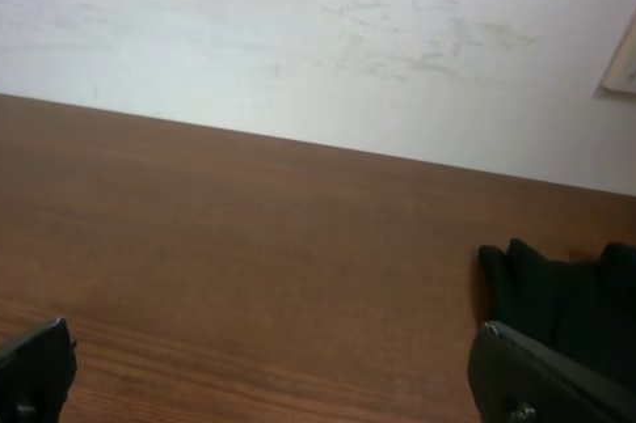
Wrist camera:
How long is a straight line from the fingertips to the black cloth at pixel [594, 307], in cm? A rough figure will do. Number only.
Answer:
40
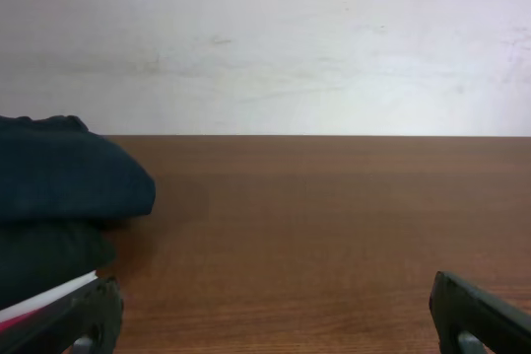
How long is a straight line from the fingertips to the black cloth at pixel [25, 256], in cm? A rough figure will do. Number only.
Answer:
23
